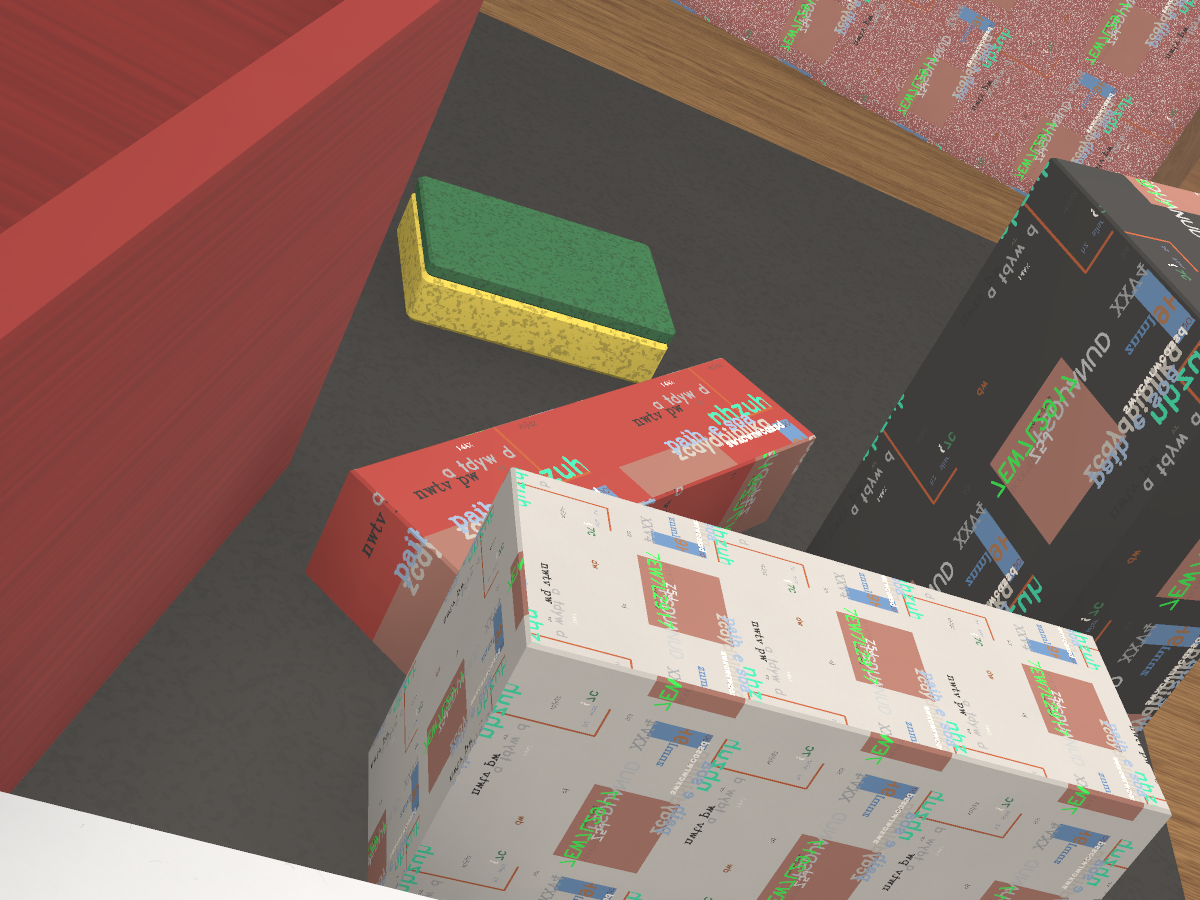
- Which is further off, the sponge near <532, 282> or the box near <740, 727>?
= sponge
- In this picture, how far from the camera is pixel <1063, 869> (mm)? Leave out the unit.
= 438
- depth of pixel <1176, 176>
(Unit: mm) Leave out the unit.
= 3000
